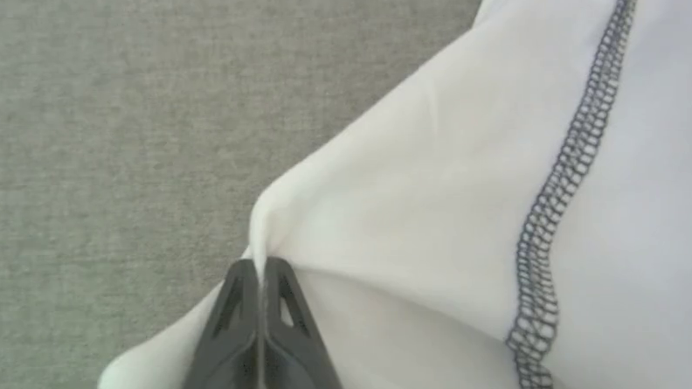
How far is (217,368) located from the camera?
0.218 ft

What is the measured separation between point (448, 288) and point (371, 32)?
7.2 centimetres

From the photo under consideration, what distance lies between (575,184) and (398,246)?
0.165 feet

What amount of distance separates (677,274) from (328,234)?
88 millimetres

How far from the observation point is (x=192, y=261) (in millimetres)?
99

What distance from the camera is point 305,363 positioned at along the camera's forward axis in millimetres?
70

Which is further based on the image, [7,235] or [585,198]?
[585,198]

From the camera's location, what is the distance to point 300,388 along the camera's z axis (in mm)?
67

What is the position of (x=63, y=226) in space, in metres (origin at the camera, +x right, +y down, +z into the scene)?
(-0.069, 0.008, 0.096)

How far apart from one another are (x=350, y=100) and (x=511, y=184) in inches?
1.83

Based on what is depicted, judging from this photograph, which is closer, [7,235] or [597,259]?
[7,235]

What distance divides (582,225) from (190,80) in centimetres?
10.8

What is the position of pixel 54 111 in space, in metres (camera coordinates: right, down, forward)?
(-0.077, -0.022, 0.104)

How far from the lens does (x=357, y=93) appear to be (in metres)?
0.118

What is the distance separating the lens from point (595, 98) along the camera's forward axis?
127mm

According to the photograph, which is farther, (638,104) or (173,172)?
(638,104)

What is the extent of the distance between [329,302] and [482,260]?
0.129 ft

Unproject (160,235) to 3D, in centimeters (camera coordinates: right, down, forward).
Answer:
(-4.5, 1.0, 9.9)

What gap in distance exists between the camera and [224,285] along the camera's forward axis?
8.5 cm

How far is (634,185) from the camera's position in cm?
12.2

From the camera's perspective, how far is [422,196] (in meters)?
0.111
